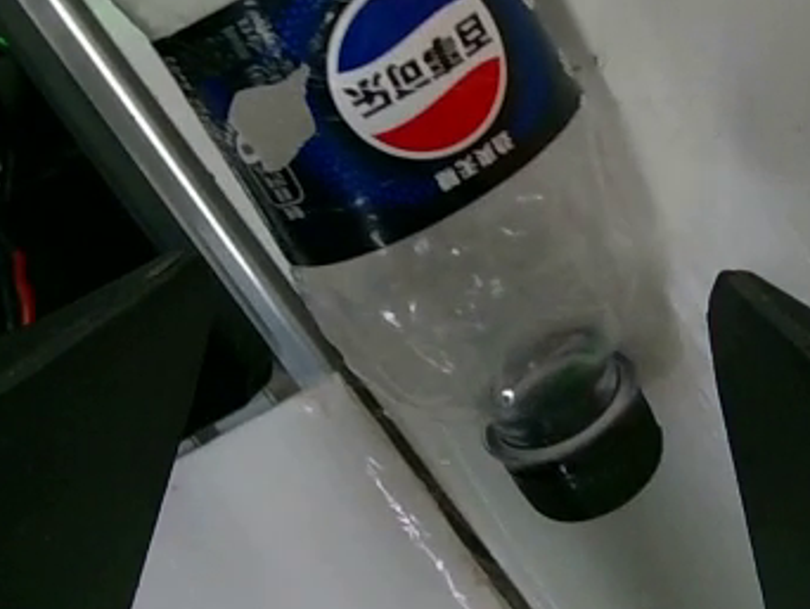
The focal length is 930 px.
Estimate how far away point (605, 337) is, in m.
0.166
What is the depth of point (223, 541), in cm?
24.0
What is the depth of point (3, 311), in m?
0.233
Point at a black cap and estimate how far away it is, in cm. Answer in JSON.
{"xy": [593, 472], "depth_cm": 16.9}
